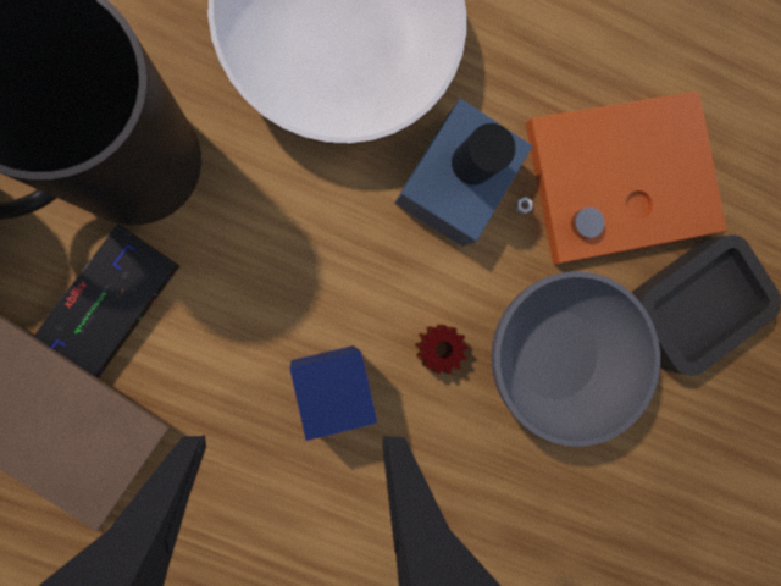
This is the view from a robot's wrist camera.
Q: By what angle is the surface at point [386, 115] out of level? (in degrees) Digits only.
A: 41
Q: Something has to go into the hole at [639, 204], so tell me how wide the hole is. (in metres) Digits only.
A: 0.020
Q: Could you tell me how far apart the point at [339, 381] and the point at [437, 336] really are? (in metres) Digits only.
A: 0.076
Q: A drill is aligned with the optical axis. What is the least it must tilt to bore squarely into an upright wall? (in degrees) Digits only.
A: 79
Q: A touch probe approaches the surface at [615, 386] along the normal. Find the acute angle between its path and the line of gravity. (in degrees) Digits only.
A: 44
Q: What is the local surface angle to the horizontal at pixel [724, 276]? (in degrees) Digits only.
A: 0
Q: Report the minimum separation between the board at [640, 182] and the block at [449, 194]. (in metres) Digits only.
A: 0.012
